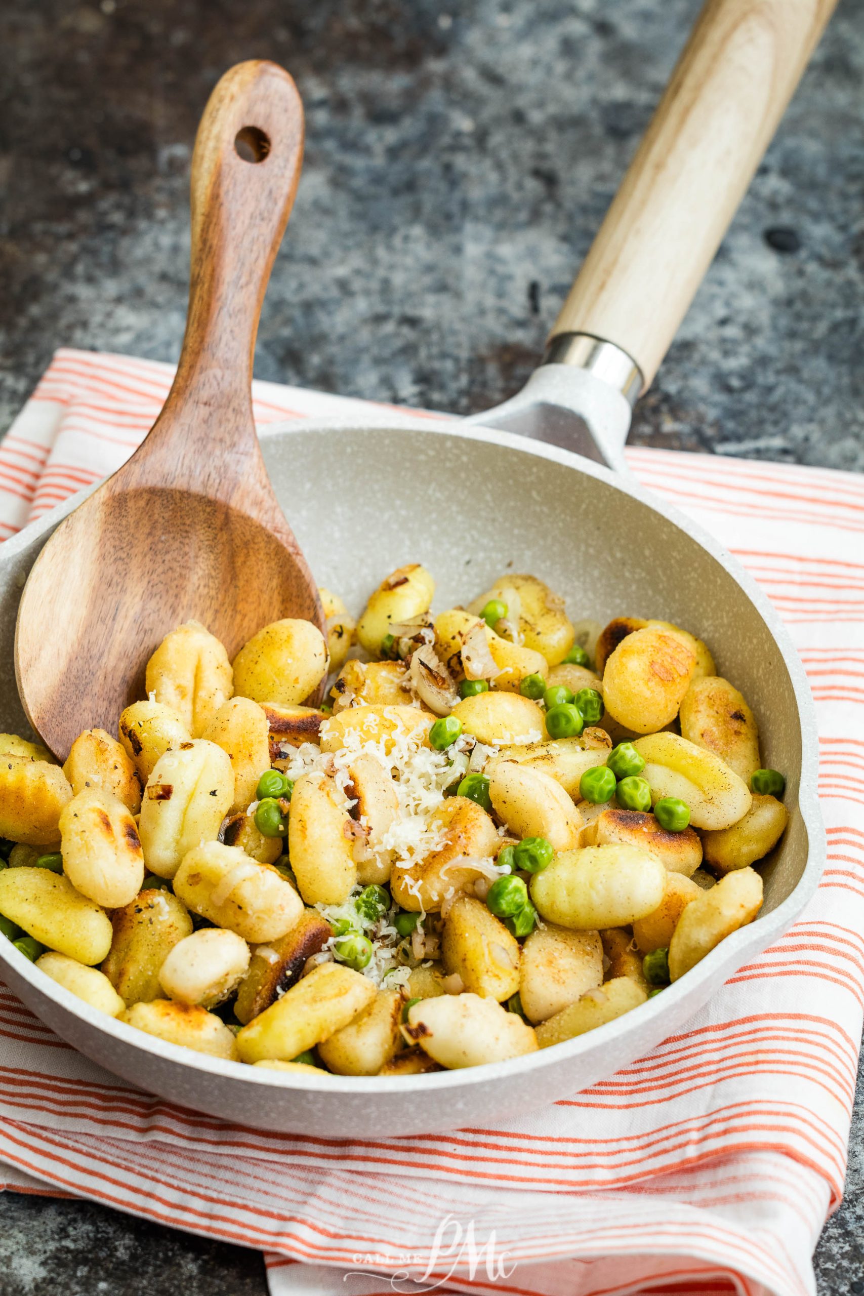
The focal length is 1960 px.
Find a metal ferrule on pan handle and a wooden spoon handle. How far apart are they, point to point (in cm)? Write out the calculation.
Metal ferrule on pan handle: pixel (598, 362), depth: about 58.7 cm
Wooden spoon handle: pixel (233, 235), depth: about 54.0 cm
Difference in the image plane: about 10.8 cm
Depth difference = 58.7 - 54.0 = 4.7 cm
Straight-line distance = sqrt(difference in the image plane^2 + depth difference^2) = sqrt(10.8^2 + 4.7^2) = 11.8 cm
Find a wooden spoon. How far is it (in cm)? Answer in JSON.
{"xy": [187, 455], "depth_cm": 53.3}
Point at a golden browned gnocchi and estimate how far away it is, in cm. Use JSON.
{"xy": [184, 802], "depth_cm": 47.6}
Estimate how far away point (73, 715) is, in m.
0.516
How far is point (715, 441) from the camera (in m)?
0.707
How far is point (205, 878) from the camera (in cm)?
46.4
